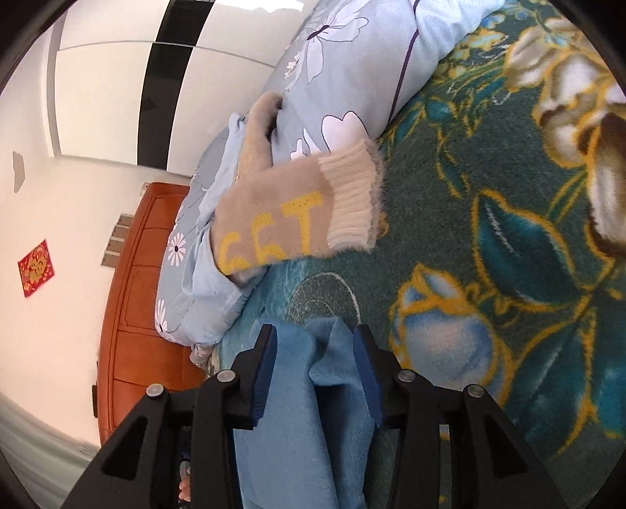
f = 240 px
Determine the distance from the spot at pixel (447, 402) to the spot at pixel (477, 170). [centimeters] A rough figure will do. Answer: approx 10 cm
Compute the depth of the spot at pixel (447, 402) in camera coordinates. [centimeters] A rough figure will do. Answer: Depth: 7 cm.
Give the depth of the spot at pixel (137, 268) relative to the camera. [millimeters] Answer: Looks like 1104 mm.
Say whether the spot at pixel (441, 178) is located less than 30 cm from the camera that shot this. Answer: Yes
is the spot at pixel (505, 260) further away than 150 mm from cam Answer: No
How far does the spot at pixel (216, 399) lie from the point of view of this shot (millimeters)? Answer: I'd say 66 mm.
